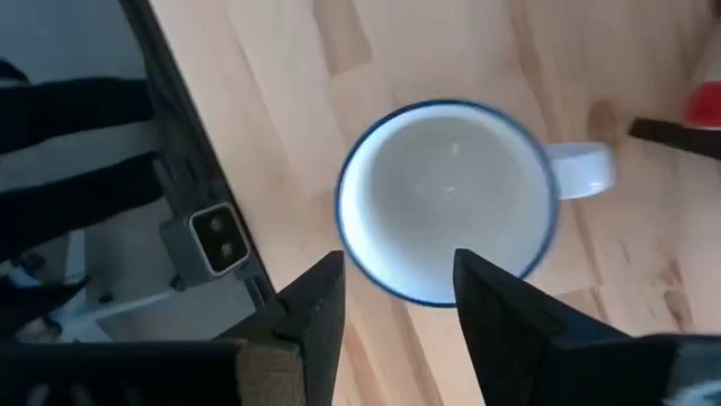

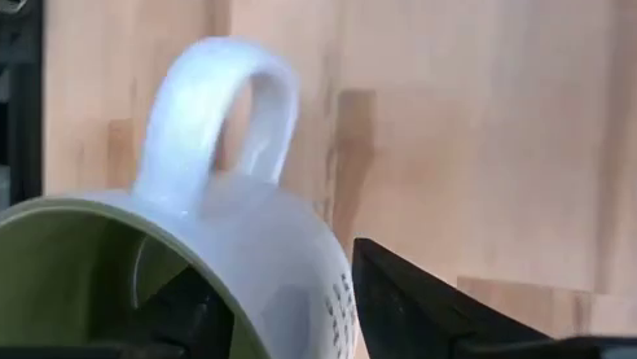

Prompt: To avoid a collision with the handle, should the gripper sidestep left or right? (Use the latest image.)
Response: Right.

